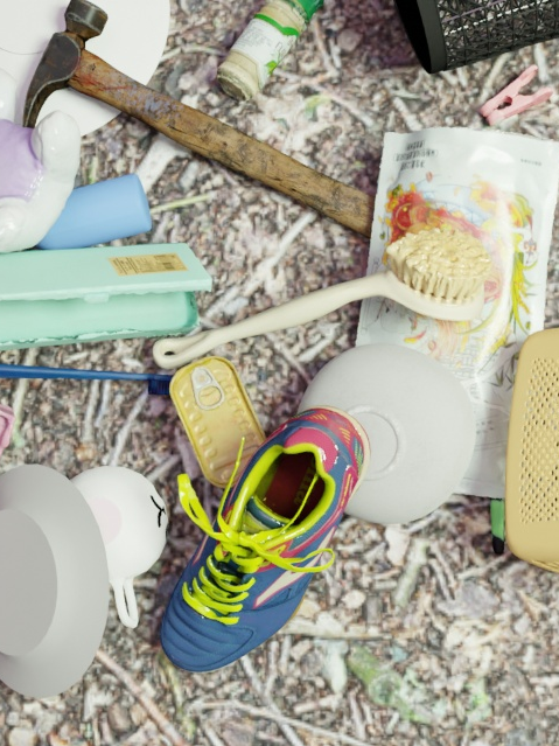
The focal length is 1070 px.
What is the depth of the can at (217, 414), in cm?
82.2
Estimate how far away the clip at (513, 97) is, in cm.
85.6
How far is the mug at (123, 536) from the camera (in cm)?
80.9
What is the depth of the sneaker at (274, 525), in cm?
75.4
